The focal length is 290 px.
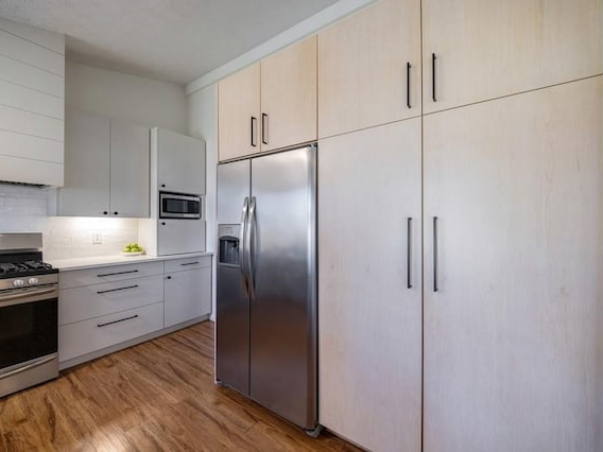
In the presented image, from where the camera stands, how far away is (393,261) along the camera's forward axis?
1461 millimetres

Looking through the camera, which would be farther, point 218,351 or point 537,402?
point 218,351

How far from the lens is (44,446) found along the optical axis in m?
1.71

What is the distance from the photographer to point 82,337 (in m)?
2.69

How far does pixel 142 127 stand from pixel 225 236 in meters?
2.13

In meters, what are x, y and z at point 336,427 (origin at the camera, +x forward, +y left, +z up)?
(1.71, -0.20, -1.17)

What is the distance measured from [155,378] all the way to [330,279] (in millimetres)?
1856

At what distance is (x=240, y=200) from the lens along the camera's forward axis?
82.1 inches

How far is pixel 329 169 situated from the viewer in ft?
5.53

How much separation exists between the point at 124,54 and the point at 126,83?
20.6 inches

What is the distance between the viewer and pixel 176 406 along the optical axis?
81.8 inches

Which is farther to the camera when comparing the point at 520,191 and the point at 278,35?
the point at 278,35

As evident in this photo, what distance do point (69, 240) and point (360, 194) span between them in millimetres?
3231

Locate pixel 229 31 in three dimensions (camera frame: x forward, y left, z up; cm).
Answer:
(282, 69, 187)

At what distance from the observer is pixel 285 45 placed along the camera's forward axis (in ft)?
9.50

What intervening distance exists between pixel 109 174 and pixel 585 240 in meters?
3.77

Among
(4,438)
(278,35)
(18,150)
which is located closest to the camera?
(4,438)

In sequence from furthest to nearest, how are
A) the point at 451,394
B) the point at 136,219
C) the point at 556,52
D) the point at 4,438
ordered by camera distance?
1. the point at 136,219
2. the point at 4,438
3. the point at 451,394
4. the point at 556,52

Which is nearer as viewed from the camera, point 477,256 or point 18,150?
point 477,256

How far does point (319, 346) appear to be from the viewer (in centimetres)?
176

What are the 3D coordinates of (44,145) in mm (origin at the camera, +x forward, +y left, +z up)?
(2558, 2236, 697)

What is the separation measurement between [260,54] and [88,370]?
3.47 meters

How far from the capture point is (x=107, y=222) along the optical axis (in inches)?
136
